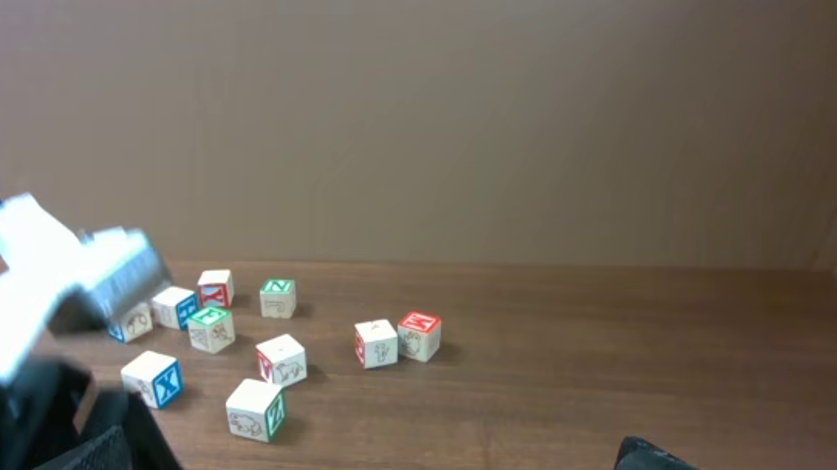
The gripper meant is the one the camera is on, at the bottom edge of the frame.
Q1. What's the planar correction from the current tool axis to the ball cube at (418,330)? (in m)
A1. right by 0.039 m, then down by 0.151 m

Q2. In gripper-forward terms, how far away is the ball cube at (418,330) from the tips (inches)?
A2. 12.0 in

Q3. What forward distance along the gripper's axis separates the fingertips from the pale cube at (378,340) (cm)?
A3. 29.0 cm

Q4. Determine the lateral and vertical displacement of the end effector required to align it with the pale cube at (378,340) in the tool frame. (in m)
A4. right by 0.004 m, then down by 0.153 m

